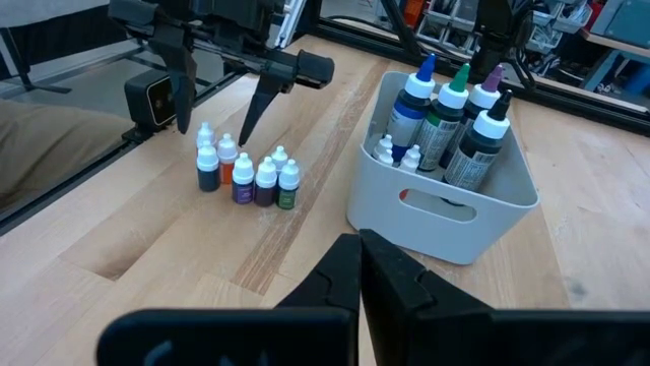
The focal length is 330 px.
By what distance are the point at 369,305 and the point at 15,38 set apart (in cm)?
232.0

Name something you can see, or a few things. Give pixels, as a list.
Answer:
- bin (446, 203)

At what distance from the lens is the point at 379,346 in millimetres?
81

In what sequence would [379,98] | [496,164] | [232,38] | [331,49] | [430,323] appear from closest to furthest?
1. [430,323]
2. [232,38]
3. [496,164]
4. [379,98]
5. [331,49]

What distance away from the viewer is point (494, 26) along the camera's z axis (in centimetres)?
56.9

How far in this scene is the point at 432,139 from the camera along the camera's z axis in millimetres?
348

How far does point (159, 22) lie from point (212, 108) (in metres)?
0.146

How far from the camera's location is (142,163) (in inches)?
12.11

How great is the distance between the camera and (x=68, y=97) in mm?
1695

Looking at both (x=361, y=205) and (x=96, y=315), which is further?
(x=361, y=205)

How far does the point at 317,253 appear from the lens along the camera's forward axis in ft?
0.879

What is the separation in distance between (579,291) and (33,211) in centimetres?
45.5

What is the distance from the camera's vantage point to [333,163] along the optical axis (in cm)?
36.2

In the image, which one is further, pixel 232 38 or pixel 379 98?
pixel 379 98

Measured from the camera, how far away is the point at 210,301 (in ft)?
0.729

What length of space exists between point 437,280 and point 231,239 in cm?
21.9

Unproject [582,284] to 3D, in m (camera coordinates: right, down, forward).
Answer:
(0.232, 0.090, 0.296)

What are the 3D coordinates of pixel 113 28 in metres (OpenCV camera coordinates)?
(-1.374, -1.002, 2.098)
